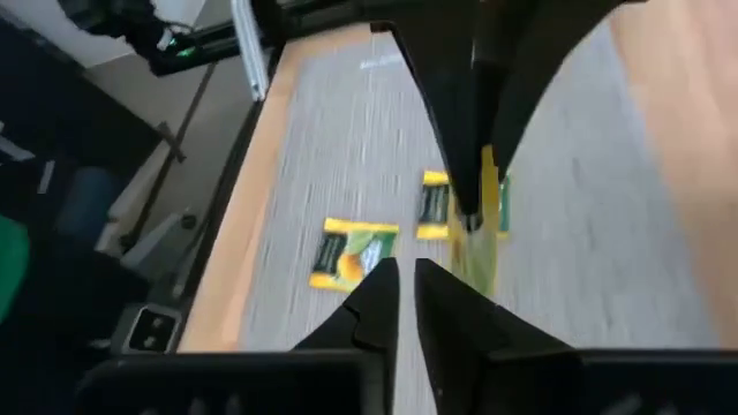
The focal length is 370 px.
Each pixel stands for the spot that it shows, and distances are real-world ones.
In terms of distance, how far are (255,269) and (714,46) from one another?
0.45 metres

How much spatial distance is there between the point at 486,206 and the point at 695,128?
26.0 cm

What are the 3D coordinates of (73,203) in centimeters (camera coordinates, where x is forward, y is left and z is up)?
(115.0, 94.7, 1.2)

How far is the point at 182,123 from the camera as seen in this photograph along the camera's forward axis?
2.11m

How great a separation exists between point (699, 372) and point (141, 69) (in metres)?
3.33

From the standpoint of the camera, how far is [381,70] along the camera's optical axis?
1.458 feet

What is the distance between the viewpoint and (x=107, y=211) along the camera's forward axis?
123.9 centimetres

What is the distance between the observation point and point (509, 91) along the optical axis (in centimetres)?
10.8

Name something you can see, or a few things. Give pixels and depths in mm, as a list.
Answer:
- sachet (482, 231): 132 mm

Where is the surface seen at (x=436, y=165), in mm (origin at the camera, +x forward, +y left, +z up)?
(351, -57, 40)

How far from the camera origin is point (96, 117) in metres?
1.69

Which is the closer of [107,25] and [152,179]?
[107,25]

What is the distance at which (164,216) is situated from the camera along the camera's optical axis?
1.79m

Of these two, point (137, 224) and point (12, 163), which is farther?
point (137, 224)

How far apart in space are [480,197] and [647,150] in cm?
23.5

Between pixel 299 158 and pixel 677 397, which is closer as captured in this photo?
pixel 677 397

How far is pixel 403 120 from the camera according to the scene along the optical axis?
0.39 meters

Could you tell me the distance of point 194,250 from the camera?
41.7 cm
